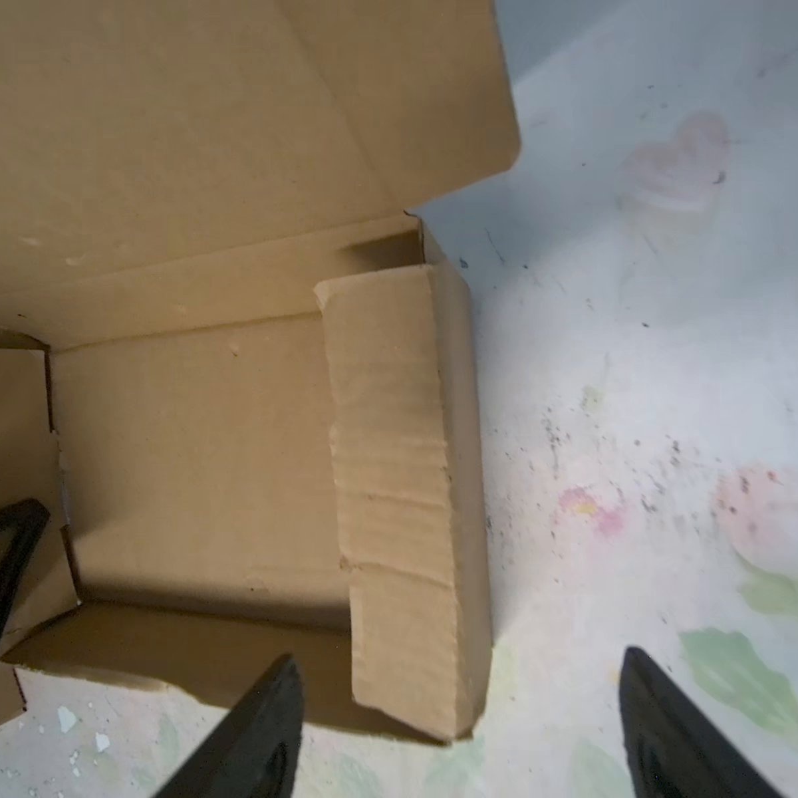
The lid located at column 38, row 142 is, relative to the gripper in this image, on the left.
Horizontal side of the box located at column 135, row 181 where the fingertips appear: right
